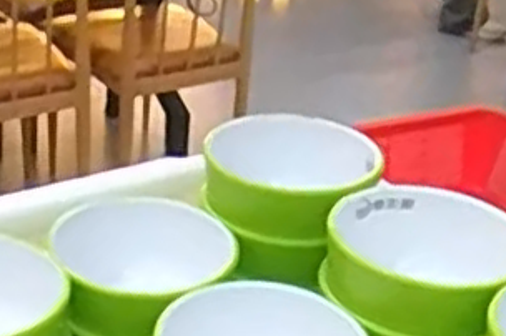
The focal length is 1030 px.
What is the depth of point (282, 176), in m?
0.611
